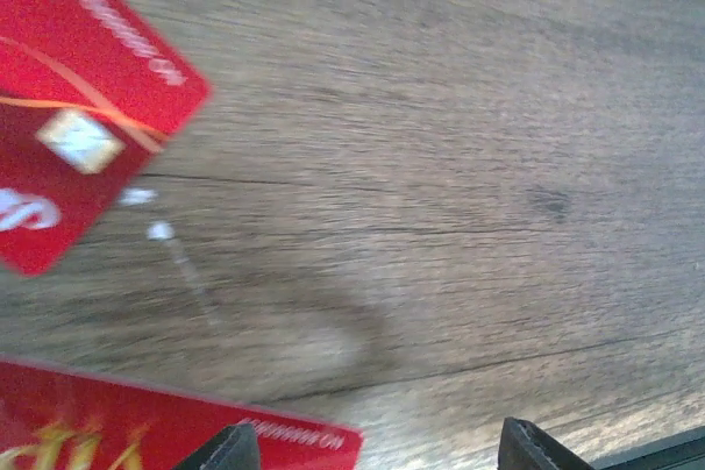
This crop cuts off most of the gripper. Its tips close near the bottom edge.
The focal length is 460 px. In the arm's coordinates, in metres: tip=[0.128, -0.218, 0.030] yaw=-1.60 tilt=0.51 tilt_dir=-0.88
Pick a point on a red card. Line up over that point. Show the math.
Red card: pixel (97, 93)
Where the gripper would land: (342, 408)
Gap right in the picture ≈ -0.050 m
Gap up in the picture ≈ 0.074 m
Picture right, in the arm's axes = (cos(yaw), sin(yaw)) = (cos(-1.60), sin(-1.60)) = (-0.029, -1.000)
Picture up, in the arm's axes = (-sin(yaw), cos(yaw)) = (1.000, -0.029)
Move = gap right * picture right + gap up * picture up = -0.050 * (-0.029, -1.000) + 0.074 * (1.000, -0.029) = (0.075, 0.048) m
Goal = tip + move = (0.128, -0.218) + (0.075, 0.048) = (0.203, -0.170) m
Length of the move = sqrt(0.075^2 + 0.048^2) = 0.089 m
Lined up already (within 0.02 m)? 0.089 >= 0.02, so no
